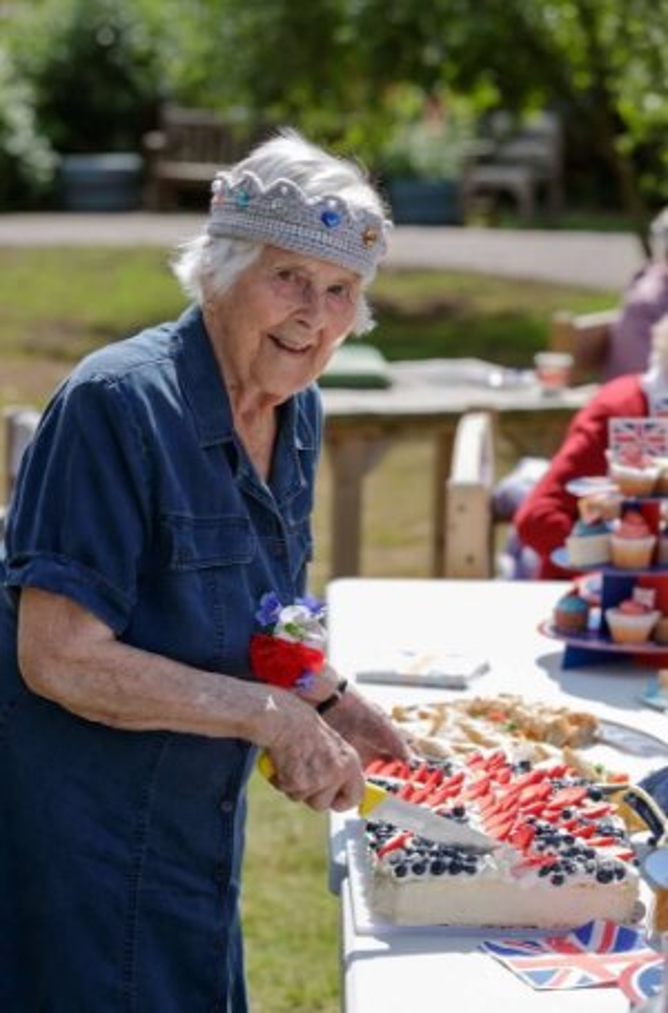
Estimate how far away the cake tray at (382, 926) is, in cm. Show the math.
Edge pixels: (348, 816), (510, 928)
Physical size ≈ 23.1 cm
Apparent size = sqrt((510 - 348)^2 + (928 - 816)^2) = 197 px
Focal length ≈ 1990 px
Distance from the camera = focal length * physical size / apparent size = 1990 * 23.1 / 197 = 233.3 cm
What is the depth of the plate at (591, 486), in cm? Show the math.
Edge pixels: (565, 489), (611, 481)
Physical size ≈ 8.1 cm
Apparent size = sqrt((611 - 565)^2 + (489 - 481)^2) = 47 px
Distance from the camera = focal length * physical size / apparent size = 1990 * 8.1 / 47 = 343.0 cm
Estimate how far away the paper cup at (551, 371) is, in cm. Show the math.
Edge pixels: (534, 363), (573, 363)
Physical size ≈ 13.2 cm
Apparent size = 573 - 534 = 39 px
Distance from the camera = focal length * physical size / apparent size = 1990 * 13.2 / 39 = 673.5 cm
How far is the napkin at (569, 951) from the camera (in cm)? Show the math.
Edge pixels: (497, 963), (648, 938)
Physical size ≈ 17.4 cm
Apparent size = sqrt((648 - 497)^2 + (963 - 938)^2) = 153 px
Distance from the camera = focal length * physical size / apparent size = 1990 * 17.4 / 153 = 226.3 cm
